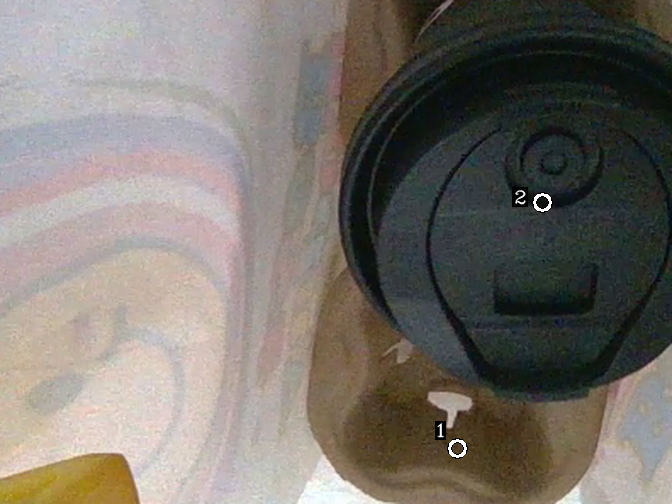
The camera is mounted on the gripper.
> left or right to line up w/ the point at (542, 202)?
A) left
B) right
B)
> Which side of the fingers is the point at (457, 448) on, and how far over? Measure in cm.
0.8 centimeters right.
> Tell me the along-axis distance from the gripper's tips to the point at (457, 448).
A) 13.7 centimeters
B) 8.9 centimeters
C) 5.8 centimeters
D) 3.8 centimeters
A)
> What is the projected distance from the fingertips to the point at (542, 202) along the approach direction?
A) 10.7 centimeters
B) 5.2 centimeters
B)
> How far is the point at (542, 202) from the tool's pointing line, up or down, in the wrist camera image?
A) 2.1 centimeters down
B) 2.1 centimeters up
B)
